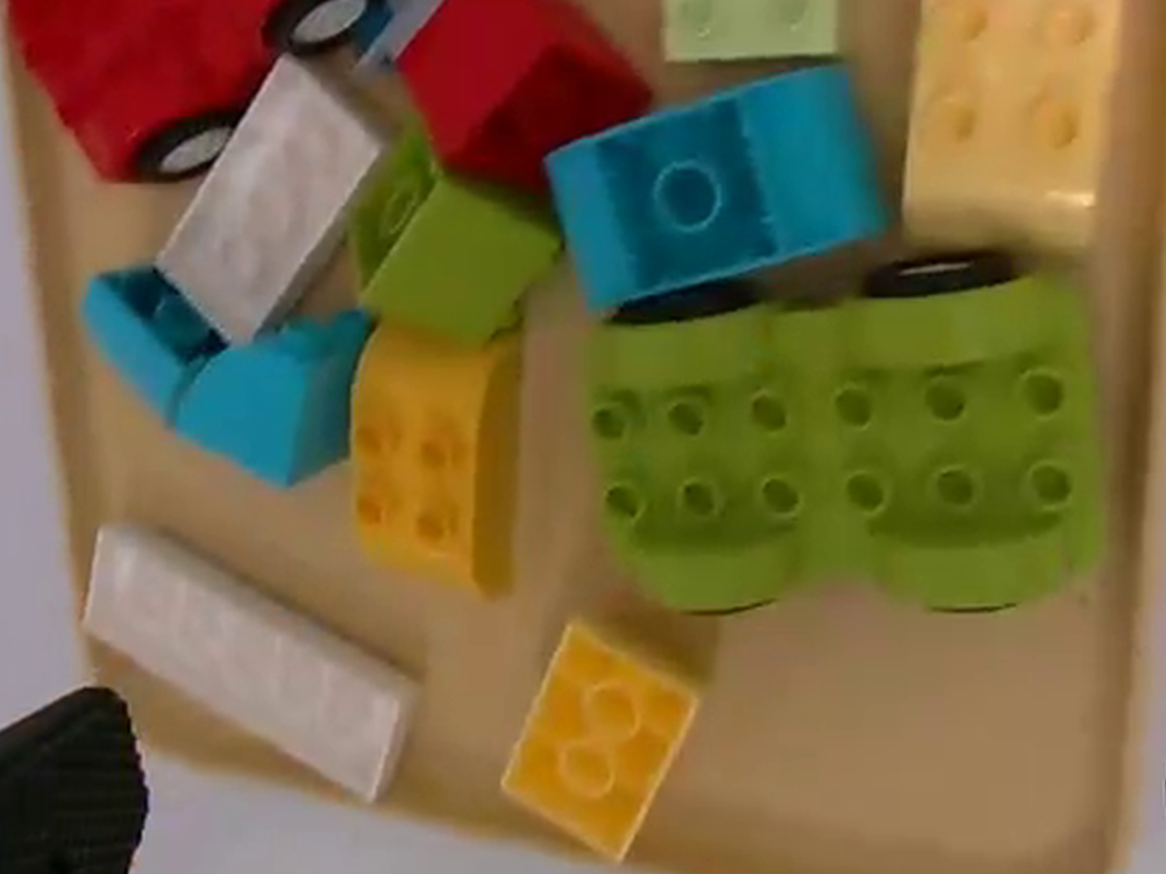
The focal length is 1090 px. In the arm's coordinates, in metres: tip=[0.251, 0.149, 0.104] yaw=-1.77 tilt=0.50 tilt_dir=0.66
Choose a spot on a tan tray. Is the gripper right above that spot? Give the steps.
Tan tray: at (894, 769)
Going straight down, the gripper lands at: (897, 458)
Gap right in the picture ≈ -0.004 m
Gap up in the picture ≈ -0.076 m
Picture right, in the arm's axes = (cos(yaw), sin(yaw)) = (cos(-1.77), sin(-1.77)) = (-0.198, -0.980)
Picture up, in the arm's axes = (-sin(yaw), cos(yaw)) = (0.980, -0.198)
Move = gap right · picture right + gap up · picture up = -0.004 · (-0.198, -0.980) + (-0.076) · (0.980, -0.198) = (-0.074, 0.019) m
New position = tip + move = (0.251, 0.149) + (-0.074, 0.019) = (0.177, 0.168) m
Distance to move = √((-0.074)² + 0.019²) = 0.076 m
Lined up (within 0.02 m)? 0.076 ≥ 0.02, so no
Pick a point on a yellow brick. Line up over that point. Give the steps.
Yellow brick: at (1017, 54)
Going straight down, the gripper lands at: (897, 458)
Gap right in the picture ≈ 0.018 m
Gap up in the picture ≈ 0.071 m
Picture right, in the arm's axes = (cos(yaw), sin(yaw)) = (cos(-1.77), sin(-1.77)) = (-0.198, -0.980)
Picture up, in the arm's axes = (-sin(yaw), cos(yaw)) = (0.980, -0.198)
Move = gap right · picture right + gap up · picture up = 0.018 · (-0.198, -0.980) + 0.071 · (0.980, -0.198) = (0.066, -0.032) m
New position = tip + move = (0.251, 0.149) + (0.066, -0.032) = (0.317, 0.117) m
Distance to move = √(0.066² + (-0.032)²) = 0.073 m
Lined up already (within 0.02 m)? 0.073 ≥ 0.02, so no
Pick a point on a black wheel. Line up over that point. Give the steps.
Black wheel: at (326, 6)
Going straight down, the gripper lands at: (897, 458)
Gap right in the picture ≈ -0.121 m
Gap up in the picture ≈ 0.088 m
Picture right, in the arm's axes = (cos(yaw), sin(yaw)) = (cos(-1.77), sin(-1.77)) = (-0.198, -0.980)
Picture up, in the arm's axes = (-sin(yaw), cos(yaw)) = (0.980, -0.198)
Move = gap right · picture right + gap up · picture up = -0.121 · (-0.198, -0.980) + 0.088 · (0.980, -0.198) = (0.110, 0.101) m
New position = tip + move = (0.251, 0.149) + (0.110, 0.101) = (0.361, 0.250) m
Distance to move = √(0.110² + 0.101²) = 0.149 m
Lined up already (within 0.02 m)? 0.149 ≥ 0.02, so no
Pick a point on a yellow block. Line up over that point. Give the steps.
Yellow block: at (438, 402)
Going straight down, the gripper lands at: (897, 458)
Gap right in the picture ≈ -0.097 m
Gap up in the picture ≈ 0.005 m
Picture right, in the arm's axes = (cos(yaw), sin(yaw)) = (cos(-1.77), sin(-1.77)) = (-0.198, -0.980)
Picture up, in the arm's axes = (-sin(yaw), cos(yaw)) = (0.980, -0.198)
Move = gap right · picture right + gap up · picture up = -0.097 · (-0.198, -0.980) + 0.005 · (0.980, -0.198) = (0.024, 0.094) m
New position = tip + move = (0.251, 0.149) + (0.024, 0.094) = (0.275, 0.243) m
Distance to move = √(0.024² + 0.094²) = 0.097 m
Lined up already (within 0.02 m)? 0.097 ≥ 0.02, so no
